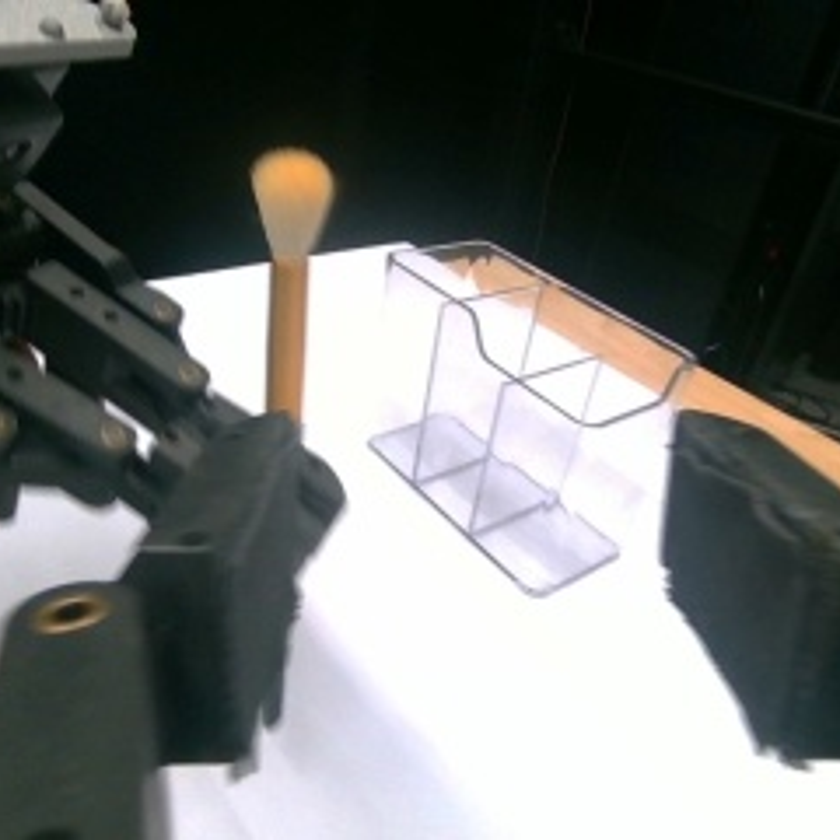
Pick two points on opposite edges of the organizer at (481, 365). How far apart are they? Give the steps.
True size ≈ 11.4 cm
Edges: (447, 516), (571, 289)
Apparent size = sqrt((571 - 447)^2 + (516 - 289)^2) = 259 px
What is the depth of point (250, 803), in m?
0.23
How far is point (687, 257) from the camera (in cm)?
153.9
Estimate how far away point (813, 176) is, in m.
1.36
